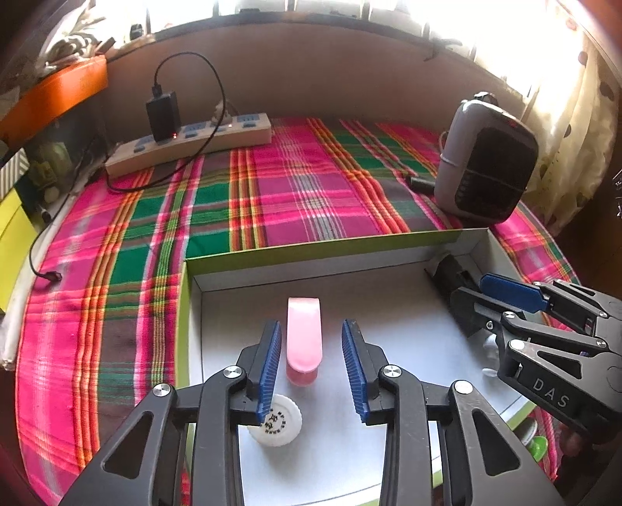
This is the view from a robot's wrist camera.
[request] Depth reading at pixel [392, 155]?
[reply] 31.2 cm
[request] Report the depth value at pixel [265, 333].
[reply] 10.4 cm
[request] Estimate the camera's range to pixel [412, 134].
[reply] 39.9 cm
[request] Looking at this photo, what's the depth of pixel [462, 306]?
[reply] 13.2 cm
[request] Given pixel [274, 402] and pixel [323, 92], return the one closer to the camera.
[reply] Pixel [274, 402]
[request] How far would I have to move to get from pixel [392, 155] to pixel [412, 134] in a straight line?
[reply] 15.8 cm
[request] How far is pixel [422, 202] from where the picture was taken?
[reply] 24.2 cm
